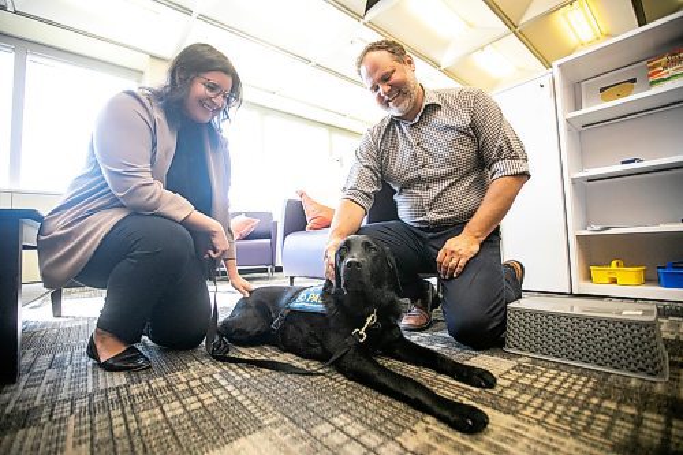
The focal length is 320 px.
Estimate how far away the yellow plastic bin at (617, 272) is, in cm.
208.7
